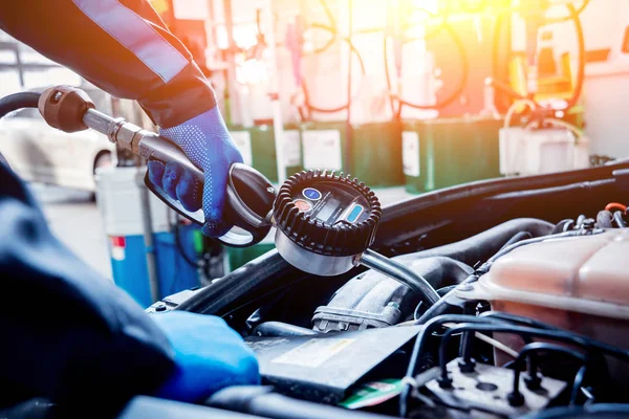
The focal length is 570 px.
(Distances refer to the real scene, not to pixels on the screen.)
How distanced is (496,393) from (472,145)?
10.2 feet

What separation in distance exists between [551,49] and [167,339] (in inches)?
143

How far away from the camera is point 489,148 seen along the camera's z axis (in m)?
3.51

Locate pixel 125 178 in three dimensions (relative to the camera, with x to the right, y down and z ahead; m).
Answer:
(-0.82, -0.13, 2.49)

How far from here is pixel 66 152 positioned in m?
5.73

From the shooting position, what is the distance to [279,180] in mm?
4184

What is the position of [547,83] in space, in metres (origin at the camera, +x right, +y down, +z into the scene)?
(1.42, -0.77, 3.47)

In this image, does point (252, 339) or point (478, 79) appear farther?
point (478, 79)

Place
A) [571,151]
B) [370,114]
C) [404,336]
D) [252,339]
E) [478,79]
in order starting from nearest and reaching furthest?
[404,336] → [252,339] → [571,151] → [478,79] → [370,114]

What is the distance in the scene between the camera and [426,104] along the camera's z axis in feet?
13.9

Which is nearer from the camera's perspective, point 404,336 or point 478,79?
point 404,336

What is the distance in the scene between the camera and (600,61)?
3854 millimetres

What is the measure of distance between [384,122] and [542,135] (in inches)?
54.5

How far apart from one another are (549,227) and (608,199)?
0.20m

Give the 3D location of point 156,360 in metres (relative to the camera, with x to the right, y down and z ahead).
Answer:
(-0.15, 0.15, 0.56)

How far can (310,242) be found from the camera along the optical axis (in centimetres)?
85

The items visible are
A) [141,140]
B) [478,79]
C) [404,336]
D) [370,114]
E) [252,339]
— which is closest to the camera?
[404,336]

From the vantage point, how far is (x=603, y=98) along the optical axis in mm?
3908

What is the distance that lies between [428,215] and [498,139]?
2.24m

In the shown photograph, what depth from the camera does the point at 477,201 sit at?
61.2 inches

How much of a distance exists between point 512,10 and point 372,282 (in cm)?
286

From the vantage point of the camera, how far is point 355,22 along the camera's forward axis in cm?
474

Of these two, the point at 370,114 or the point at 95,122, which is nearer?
the point at 95,122
